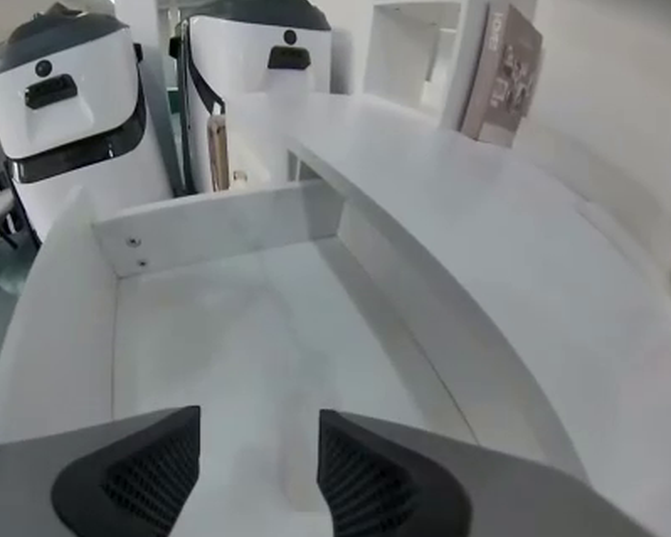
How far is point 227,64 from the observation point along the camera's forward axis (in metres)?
0.700

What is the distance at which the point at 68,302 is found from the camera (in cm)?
11.6

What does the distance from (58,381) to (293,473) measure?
17.1 centimetres

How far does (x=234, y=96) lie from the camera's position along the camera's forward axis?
0.487 m

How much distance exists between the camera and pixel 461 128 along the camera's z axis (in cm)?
51.4

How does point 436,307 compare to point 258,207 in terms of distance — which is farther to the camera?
point 258,207

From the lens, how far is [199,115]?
848 mm

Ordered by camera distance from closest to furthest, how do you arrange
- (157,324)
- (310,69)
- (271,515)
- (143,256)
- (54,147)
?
(271,515) < (157,324) < (143,256) < (54,147) < (310,69)

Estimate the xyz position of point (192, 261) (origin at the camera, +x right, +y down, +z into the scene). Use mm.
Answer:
(-162, -10, 260)

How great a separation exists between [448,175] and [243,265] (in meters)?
0.243

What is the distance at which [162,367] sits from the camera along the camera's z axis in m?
0.172

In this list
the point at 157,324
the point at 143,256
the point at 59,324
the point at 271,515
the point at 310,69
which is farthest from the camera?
the point at 310,69

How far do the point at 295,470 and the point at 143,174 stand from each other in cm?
103.2

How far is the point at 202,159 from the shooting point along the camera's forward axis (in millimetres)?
949

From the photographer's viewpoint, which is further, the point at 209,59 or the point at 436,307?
the point at 209,59

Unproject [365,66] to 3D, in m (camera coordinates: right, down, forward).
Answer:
(0.107, -0.529, 0.602)

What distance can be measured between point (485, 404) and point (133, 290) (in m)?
0.357

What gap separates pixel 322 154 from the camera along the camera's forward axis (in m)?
0.227

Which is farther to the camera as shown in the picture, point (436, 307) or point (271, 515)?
point (436, 307)

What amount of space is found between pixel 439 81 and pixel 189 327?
0.921 metres

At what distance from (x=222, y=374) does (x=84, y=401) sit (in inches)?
4.32

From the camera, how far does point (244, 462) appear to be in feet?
0.470

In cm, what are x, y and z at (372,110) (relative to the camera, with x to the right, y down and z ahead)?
(9.0, -32.7, 50.5)
